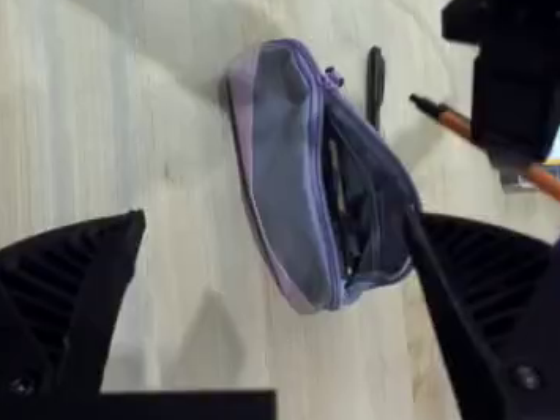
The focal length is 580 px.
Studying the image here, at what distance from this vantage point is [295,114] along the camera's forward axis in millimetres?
425

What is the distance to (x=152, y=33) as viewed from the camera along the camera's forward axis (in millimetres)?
467

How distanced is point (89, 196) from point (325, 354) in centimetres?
23.8

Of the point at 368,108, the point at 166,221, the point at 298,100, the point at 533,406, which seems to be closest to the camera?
the point at 533,406

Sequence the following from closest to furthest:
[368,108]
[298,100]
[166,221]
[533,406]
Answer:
[533,406] → [298,100] → [166,221] → [368,108]

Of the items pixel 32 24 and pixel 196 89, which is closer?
pixel 32 24

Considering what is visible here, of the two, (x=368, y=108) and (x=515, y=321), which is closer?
(x=515, y=321)

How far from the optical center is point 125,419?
9.5 centimetres

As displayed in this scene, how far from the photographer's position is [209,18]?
0.488 metres

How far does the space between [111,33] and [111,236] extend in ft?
1.111

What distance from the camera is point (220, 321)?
47.0cm

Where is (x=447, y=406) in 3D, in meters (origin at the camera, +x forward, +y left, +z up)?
(0.549, -0.154, -0.181)

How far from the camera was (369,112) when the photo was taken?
1.771 ft

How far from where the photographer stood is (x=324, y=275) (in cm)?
43.9

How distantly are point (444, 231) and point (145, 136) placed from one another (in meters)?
0.341

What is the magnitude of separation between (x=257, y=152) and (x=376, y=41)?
0.618 ft

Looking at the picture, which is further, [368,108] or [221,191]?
[368,108]

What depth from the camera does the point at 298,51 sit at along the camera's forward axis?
43.4 cm

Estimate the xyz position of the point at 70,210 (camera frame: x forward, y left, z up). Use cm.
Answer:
(43.1, 15.8, 0.0)

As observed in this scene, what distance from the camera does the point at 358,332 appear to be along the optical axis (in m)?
0.519

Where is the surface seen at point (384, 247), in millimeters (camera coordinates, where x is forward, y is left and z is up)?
(469, -83, -29)

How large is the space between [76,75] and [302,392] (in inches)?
12.45

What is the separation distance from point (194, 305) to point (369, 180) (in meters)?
0.172
